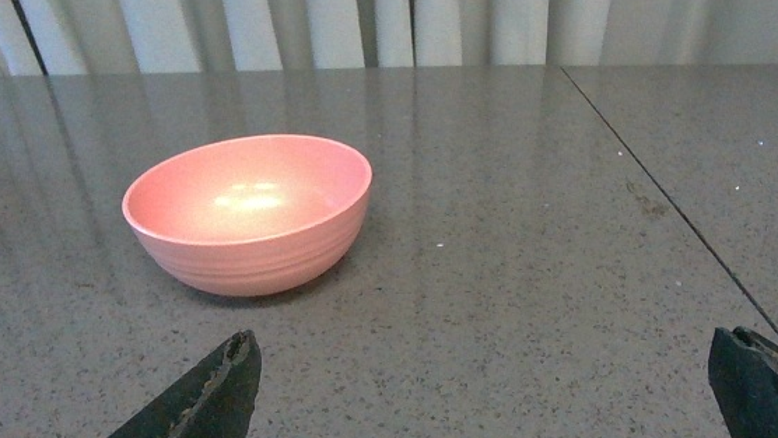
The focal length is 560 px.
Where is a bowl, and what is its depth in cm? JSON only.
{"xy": [249, 214], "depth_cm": 37.3}
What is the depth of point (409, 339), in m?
0.276
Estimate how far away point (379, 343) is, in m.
0.274
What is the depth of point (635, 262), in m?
0.331
